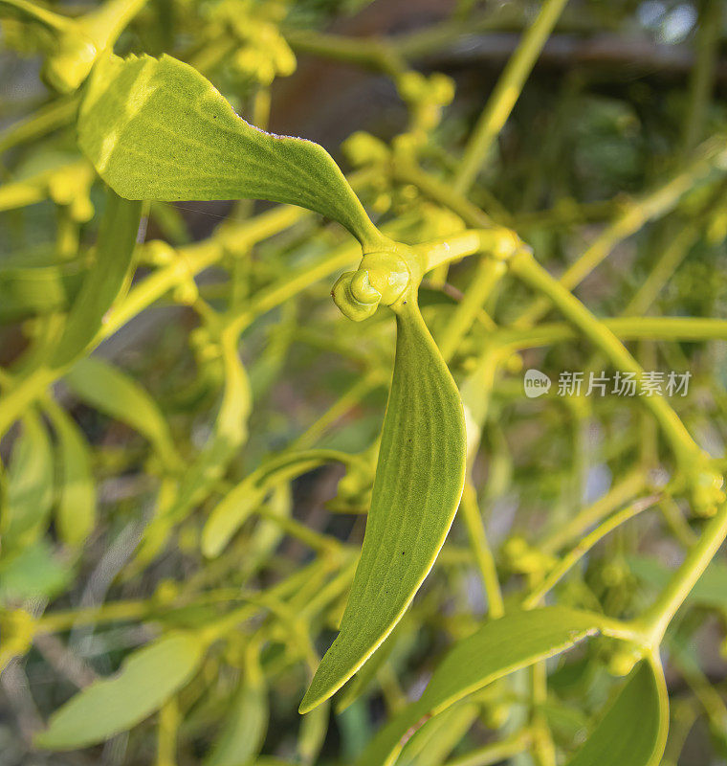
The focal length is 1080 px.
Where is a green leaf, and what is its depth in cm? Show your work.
Pixel: (401, 501)
Opposite edges: (306, 710), (415, 303)
Size in pixels = √((415 - 306)² + (710 - 303)²) = 421 px
Real size ≈ 4.7 cm
Distance from the camera = focal length × real size / size in pixels = 1080 × 4.7 / 421 = 12.1 cm
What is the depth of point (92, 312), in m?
0.144
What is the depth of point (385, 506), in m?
0.124
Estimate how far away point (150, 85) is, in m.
0.117
